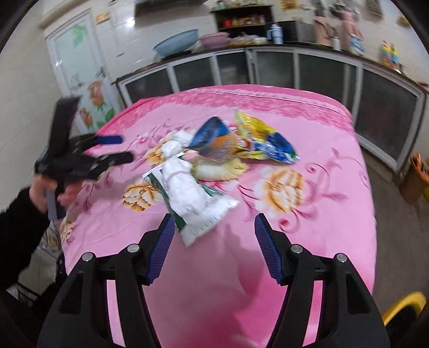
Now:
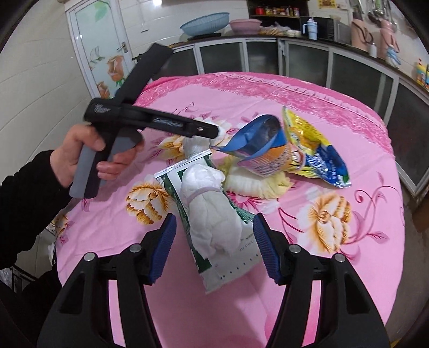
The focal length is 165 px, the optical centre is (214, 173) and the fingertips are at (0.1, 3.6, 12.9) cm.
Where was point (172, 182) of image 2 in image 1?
[156, 177]
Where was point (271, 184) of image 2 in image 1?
[229, 167]
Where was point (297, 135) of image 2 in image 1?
[249, 130]
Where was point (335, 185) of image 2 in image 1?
[284, 162]
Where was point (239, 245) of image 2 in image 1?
[205, 208]
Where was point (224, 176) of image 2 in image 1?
[192, 165]
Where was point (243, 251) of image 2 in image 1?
[209, 213]
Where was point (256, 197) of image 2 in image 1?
[220, 180]
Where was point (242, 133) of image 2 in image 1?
[200, 133]
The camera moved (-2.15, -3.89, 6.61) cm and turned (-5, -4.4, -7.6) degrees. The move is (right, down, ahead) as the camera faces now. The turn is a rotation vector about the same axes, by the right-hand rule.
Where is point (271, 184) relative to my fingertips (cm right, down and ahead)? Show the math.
In image 1: (229, 167)
Lens distortion: small
Without the rotation = (229, 167) rotated by (5, 4.4, 7.6) degrees = (244, 155)
Disparity in y = 155 − 184 = -29 px
Pixels from centre = 155 − 173 = -18 px
Depth = (focal length × move down − pixels from centre × move ahead) ÷ disparity = (165 × (-3.89) − (-18) × 6.61) ÷ (-29) = (-641.85 − (-118.98)) ÷ (-29) = -522.87 ÷ (-29) = 18.0 cm
Right of the camera ≈ 6.5 cm
Down from the camera ≈ 1.1 cm
From the fingertips = (right, down, depth) − fingertips = (6.5, 1.1, 18.0) − (0.1, 3.6, 12.9) = (6.4, -2.5, 5.1) cm
Between the fingers? no
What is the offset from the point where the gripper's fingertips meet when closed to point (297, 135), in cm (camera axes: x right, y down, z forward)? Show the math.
In image 1: (249, 130)
Lens distortion: too large to triangulate
Estimated depth ≈ 21.1 cm
Right of the camera ≈ 11.9 cm
Down from the camera ≈ -5.5 cm
From the fingertips = (right, down, depth) − fingertips = (11.9, -5.5, 21.1) − (0.1, 3.6, 12.9) = (11.8, -9.1, 8.2) cm
Between the fingers? no
